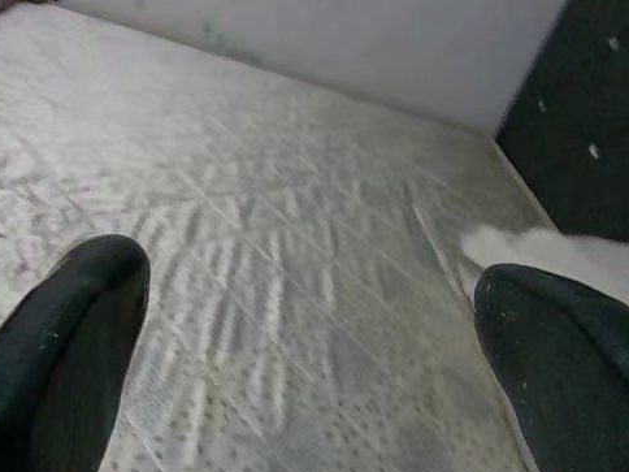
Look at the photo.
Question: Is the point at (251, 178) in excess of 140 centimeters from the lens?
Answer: Nope.

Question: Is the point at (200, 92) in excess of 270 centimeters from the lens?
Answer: Nope.

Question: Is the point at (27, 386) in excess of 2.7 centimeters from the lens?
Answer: Yep.

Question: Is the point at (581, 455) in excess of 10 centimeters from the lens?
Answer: Nope.

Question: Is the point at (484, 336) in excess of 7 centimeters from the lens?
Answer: Yep.

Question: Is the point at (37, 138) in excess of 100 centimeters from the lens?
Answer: Nope.

